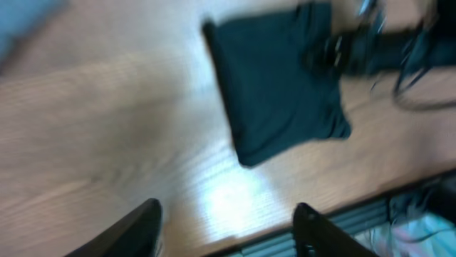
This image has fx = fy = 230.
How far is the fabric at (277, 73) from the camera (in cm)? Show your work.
Physical size ≈ 21.4 cm
Opposite edges: (266, 15), (291, 146)
Size in the image = sqrt((291 - 266)^2 + (146 - 15)^2) = 133 px
Depth = focal length * physical size / size in the image = 230 * 21.4 / 133 = 37.0 cm
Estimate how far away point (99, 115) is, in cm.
33.5
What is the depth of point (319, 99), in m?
0.39
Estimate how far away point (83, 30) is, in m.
0.31
